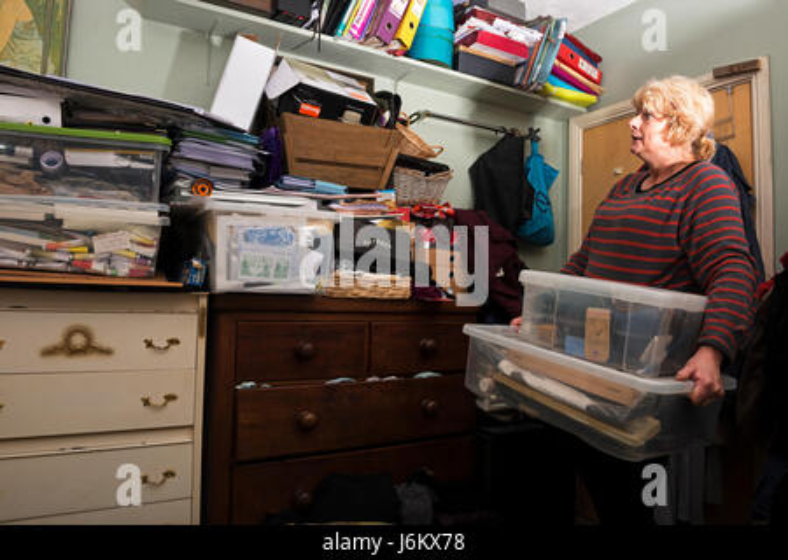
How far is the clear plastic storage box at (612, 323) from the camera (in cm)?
97.1
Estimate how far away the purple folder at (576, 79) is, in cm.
237.7
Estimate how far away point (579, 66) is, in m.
2.35
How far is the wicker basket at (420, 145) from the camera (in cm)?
191.0
